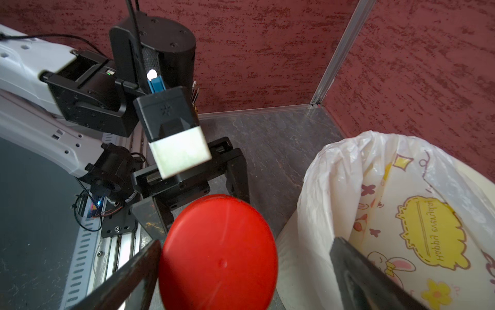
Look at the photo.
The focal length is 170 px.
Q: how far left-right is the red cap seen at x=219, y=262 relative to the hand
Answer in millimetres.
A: 13 millimetres to the left
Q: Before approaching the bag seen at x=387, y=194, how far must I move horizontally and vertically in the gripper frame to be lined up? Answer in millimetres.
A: 219 millimetres to the right; 86 millimetres down
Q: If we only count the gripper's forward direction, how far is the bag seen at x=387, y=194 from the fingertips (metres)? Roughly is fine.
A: around 0.15 metres
